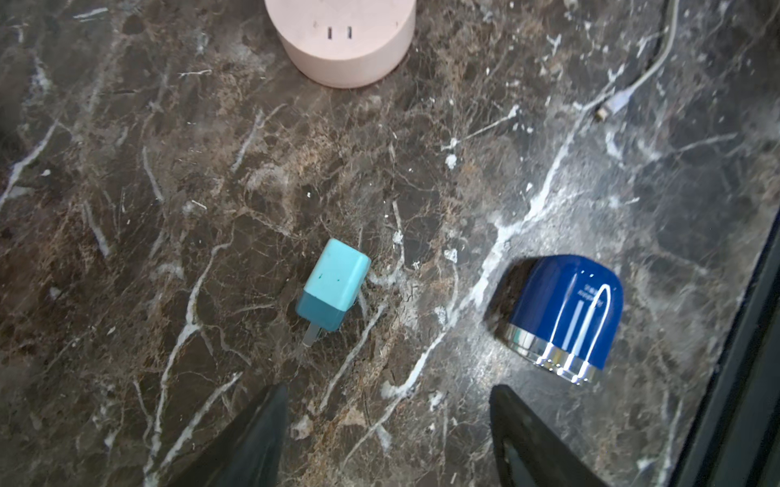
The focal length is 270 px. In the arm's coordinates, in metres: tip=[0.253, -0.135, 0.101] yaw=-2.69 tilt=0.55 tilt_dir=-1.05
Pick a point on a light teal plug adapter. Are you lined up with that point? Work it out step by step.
Light teal plug adapter: pixel (331, 288)
Where the gripper would land: (393, 331)
Gap right in the picture ~ -0.033 m
Gap up in the picture ~ 0.032 m
Picture right, in the arm's axes = (cos(yaw), sin(yaw)) = (cos(-2.69), sin(-2.69)) = (-0.900, -0.436)
Picture up, in the arm's axes = (-sin(yaw), cos(yaw)) = (0.436, -0.900)
Move = gap right * picture right + gap up * picture up = -0.033 * (-0.900, -0.436) + 0.032 * (0.436, -0.900) = (0.044, -0.014) m
New position = tip + move = (0.253, -0.135) + (0.044, -0.014) = (0.297, -0.149) m
Length of the move = sqrt(0.044**2 + (-0.014)**2) = 0.046 m
Lined up (within 0.02 m)? 0.046 >= 0.02, so no
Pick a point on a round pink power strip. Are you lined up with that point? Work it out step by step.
Round pink power strip: pixel (345, 39)
Where the gripper would land: (393, 331)
Gap right in the picture ~ -0.029 m
Gap up in the picture ~ 0.177 m
Picture right, in the arm's axes = (cos(yaw), sin(yaw)) = (cos(-2.69), sin(-2.69)) = (-0.900, -0.436)
Picture up, in the arm's axes = (-sin(yaw), cos(yaw)) = (0.436, -0.900)
Move = gap right * picture right + gap up * picture up = -0.029 * (-0.900, -0.436) + 0.177 * (0.436, -0.900) = (0.103, -0.147) m
New position = tip + move = (0.253, -0.135) + (0.103, -0.147) = (0.356, -0.282) m
Length of the move = sqrt(0.103**2 + (-0.147)**2) = 0.179 m
Lined up (within 0.02 m)? 0.179 >= 0.02, so no
